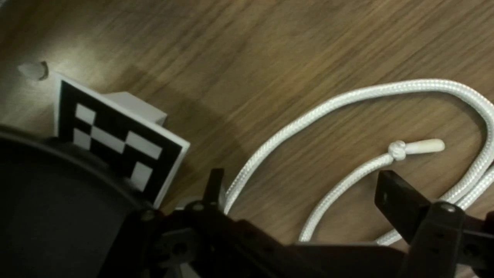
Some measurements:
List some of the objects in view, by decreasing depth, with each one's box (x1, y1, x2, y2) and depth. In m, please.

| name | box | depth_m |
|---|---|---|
| white rope | [224, 79, 494, 244] | 0.163 |
| small grey object | [17, 61, 49, 81] | 0.155 |
| black and white marker | [54, 74, 189, 208] | 0.137 |

